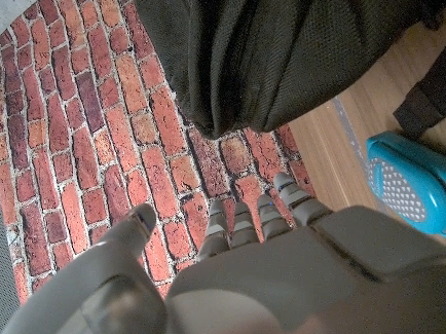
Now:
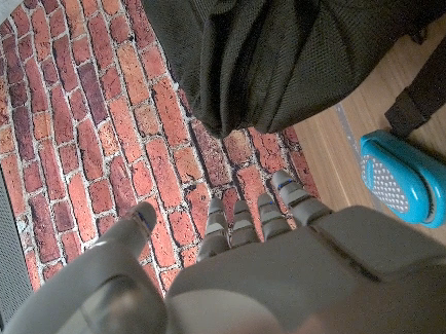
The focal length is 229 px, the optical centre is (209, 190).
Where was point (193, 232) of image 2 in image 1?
[189, 244]
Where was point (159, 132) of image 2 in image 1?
[156, 140]
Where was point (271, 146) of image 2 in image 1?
[270, 155]
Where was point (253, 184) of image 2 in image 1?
[251, 194]
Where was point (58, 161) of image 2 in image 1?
[51, 170]
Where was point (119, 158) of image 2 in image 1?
[114, 167]
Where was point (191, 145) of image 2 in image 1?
[188, 154]
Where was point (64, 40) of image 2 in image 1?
[63, 50]
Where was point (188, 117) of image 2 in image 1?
[186, 126]
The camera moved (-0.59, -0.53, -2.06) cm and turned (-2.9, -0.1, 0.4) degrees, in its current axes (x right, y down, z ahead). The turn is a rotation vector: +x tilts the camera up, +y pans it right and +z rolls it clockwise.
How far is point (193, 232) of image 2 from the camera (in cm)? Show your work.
Same point in image 1: (189, 244)
Lens distortion: small, but non-square pixels can throw off triangulation
Depth by eye ~ 59.0 cm
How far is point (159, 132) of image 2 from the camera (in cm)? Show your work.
Same point in image 1: (156, 140)
Lens distortion: small
With the camera's turn undone = (156, 140) rotated by (2.9, 0.1, -0.4) degrees = (155, 128)
Shift in x = 155 - 159 = -4 px, too small to triangulate
Depth by eye ~ 62.9 cm
